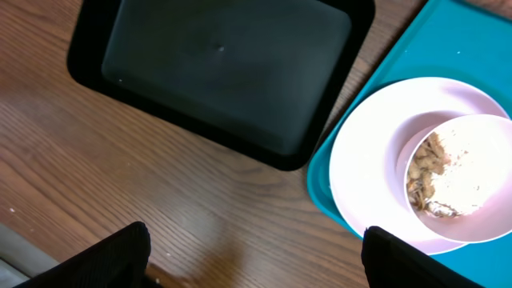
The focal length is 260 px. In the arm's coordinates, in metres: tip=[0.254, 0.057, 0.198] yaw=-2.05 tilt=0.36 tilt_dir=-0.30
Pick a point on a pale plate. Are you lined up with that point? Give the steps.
Pale plate: at (418, 102)
Going straight down, the gripper lands at: (267, 157)
Error right in the image: about 0.156 m
Error up in the image: about 0.061 m
Image right, in the arm's axes = (cos(yaw), sin(yaw)) = (cos(-2.05), sin(-2.05)) = (-0.461, -0.887)
Image up, in the arm's axes = (-sin(yaw), cos(yaw)) = (0.887, -0.461)
Move = error right * image right + error up * image up = 0.156 * (-0.461, -0.887) + 0.061 * (0.887, -0.461) = (-0.018, -0.166) m
Target = tip + move = (0.254, 0.057) + (-0.018, -0.166) = (0.236, -0.109) m
Distance to move = sqrt((-0.018)^2 + (-0.166)^2) = 0.167 m
Lined up (within 0.02 m)? 0.167 >= 0.02, so no
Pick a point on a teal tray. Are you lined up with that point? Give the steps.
Teal tray: at (454, 45)
Going straight down, the gripper lands at: (267, 157)
Error right in the image: about 0.191 m
Error up in the image: about 0.120 m
Image right, in the arm's axes = (cos(yaw), sin(yaw)) = (cos(-2.05), sin(-2.05)) = (-0.461, -0.887)
Image up, in the arm's axes = (-sin(yaw), cos(yaw)) = (0.887, -0.461)
Move = error right * image right + error up * image up = 0.191 * (-0.461, -0.887) + 0.120 * (0.887, -0.461) = (0.018, -0.225) m
Target = tip + move = (0.254, 0.057) + (0.018, -0.225) = (0.272, -0.168) m
Distance to move = sqrt(0.018^2 + (-0.225)^2) = 0.226 m
Lined up (within 0.02 m)? 0.226 >= 0.02, so no
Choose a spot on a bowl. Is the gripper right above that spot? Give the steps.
Bowl: at (477, 134)
Going straight down, the gripper lands at: (267, 157)
Error right in the image: about 0.214 m
Error up in the image: about 0.029 m
Image right, in the arm's axes = (cos(yaw), sin(yaw)) = (cos(-2.05), sin(-2.05)) = (-0.461, -0.887)
Image up, in the arm's axes = (-sin(yaw), cos(yaw)) = (0.887, -0.461)
Move = error right * image right + error up * image up = 0.214 * (-0.461, -0.887) + 0.029 * (0.887, -0.461) = (-0.073, -0.203) m
Target = tip + move = (0.254, 0.057) + (-0.073, -0.203) = (0.181, -0.146) m
Distance to move = sqrt((-0.073)^2 + (-0.203)^2) = 0.216 m
Lined up (within 0.02 m)? 0.216 >= 0.02, so no
